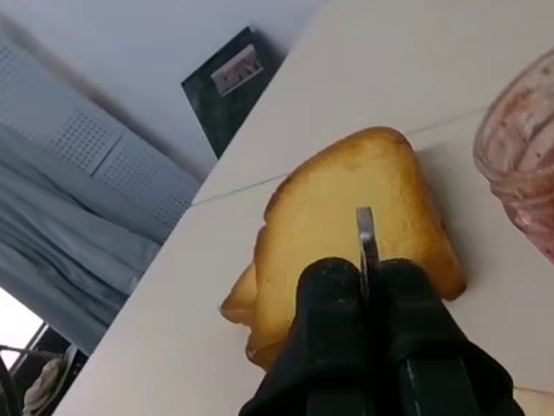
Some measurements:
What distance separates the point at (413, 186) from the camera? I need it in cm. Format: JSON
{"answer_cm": 28.7}

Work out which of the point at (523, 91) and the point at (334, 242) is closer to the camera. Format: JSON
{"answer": "point at (523, 91)"}

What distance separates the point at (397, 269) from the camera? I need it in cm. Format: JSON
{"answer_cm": 9.3}

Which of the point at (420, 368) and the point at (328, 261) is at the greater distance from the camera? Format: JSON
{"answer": "point at (328, 261)"}

